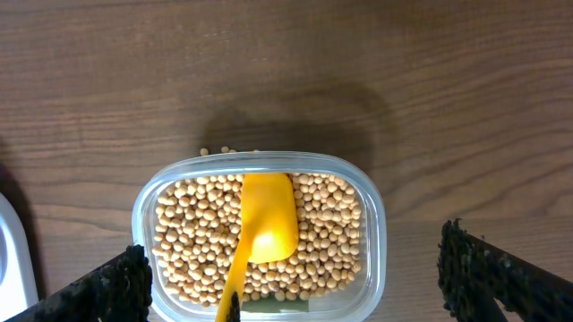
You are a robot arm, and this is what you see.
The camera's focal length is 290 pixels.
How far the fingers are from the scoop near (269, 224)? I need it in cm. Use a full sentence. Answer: Right now, the scoop is 8.7 cm from the gripper tips.
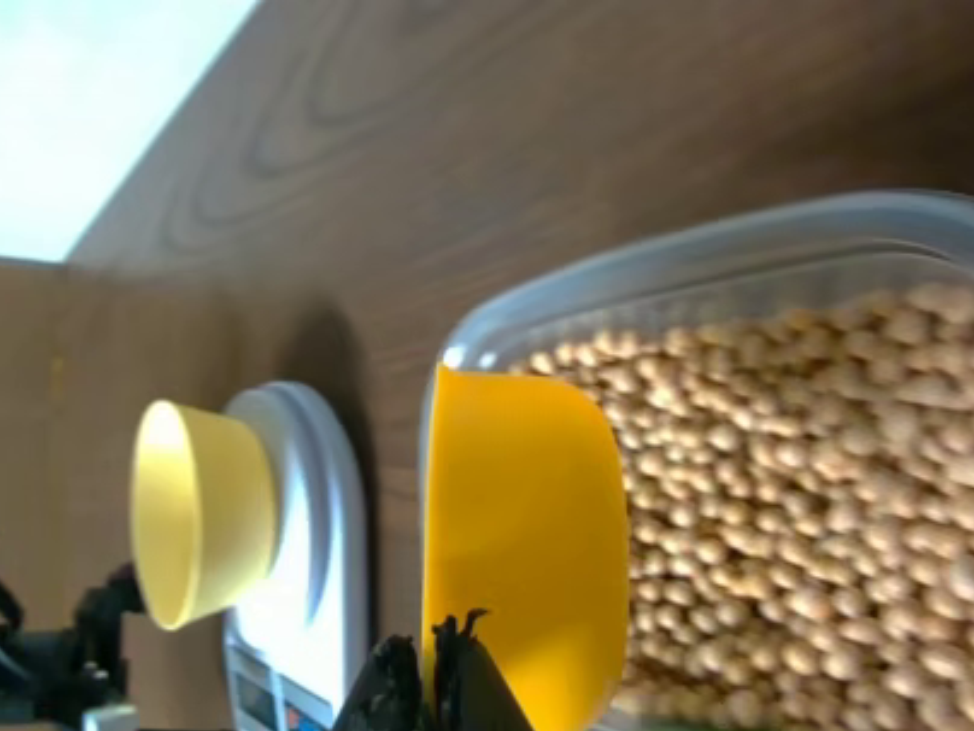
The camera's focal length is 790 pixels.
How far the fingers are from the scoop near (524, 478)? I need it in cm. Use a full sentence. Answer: Right now, the scoop near (524, 478) is 3.9 cm from the gripper tips.
